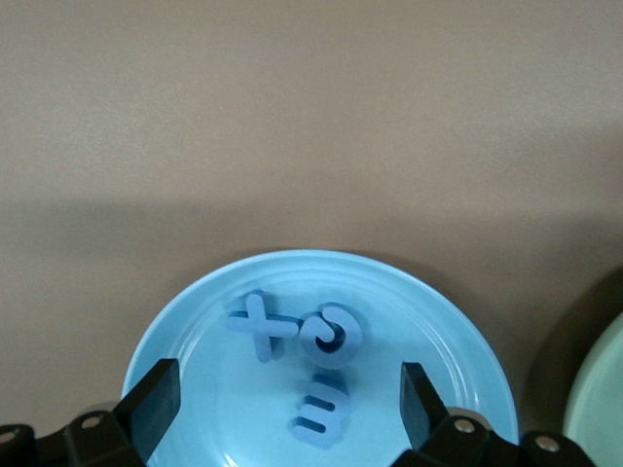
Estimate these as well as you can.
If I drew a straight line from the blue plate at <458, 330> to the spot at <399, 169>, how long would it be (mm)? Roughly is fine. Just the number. 82
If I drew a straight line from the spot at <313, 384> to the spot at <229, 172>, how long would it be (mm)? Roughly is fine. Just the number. 119
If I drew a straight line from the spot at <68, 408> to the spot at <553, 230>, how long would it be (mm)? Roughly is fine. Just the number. 288
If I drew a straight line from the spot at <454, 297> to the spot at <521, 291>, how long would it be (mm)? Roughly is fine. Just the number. 34
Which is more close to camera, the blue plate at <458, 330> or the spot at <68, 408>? blue plate at <458, 330>
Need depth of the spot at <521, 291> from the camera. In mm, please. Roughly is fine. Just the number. 192
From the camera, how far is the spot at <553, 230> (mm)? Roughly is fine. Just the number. 186
